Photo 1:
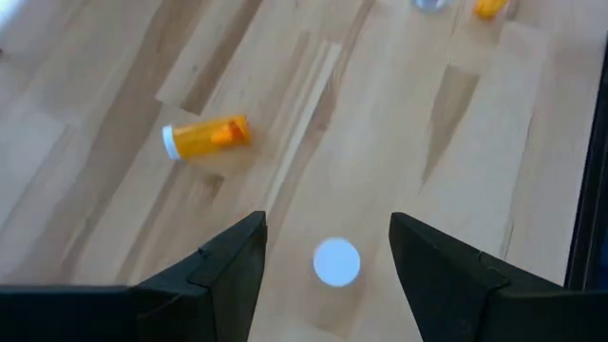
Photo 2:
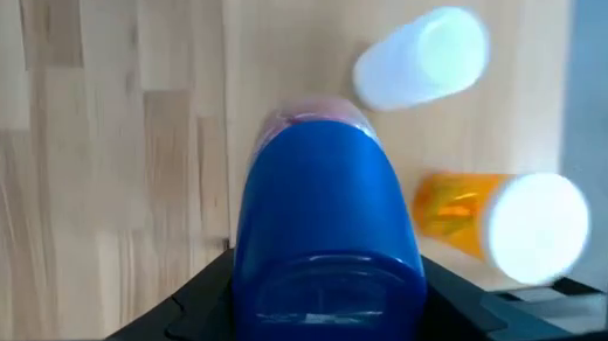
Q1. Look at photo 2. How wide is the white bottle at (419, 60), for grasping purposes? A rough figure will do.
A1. Looks like 31 mm.

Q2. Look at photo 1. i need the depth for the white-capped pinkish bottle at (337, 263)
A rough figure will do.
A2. The depth is 173 mm.

